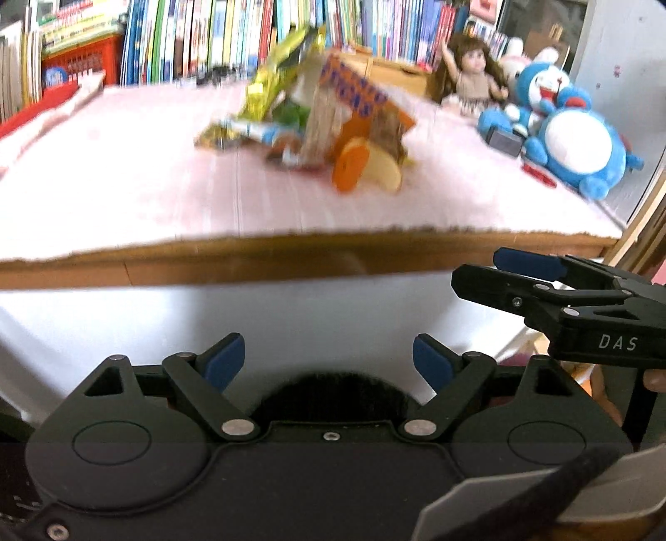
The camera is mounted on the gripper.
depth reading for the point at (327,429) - 6 cm
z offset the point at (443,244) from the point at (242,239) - 6 cm
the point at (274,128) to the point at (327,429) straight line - 26 cm
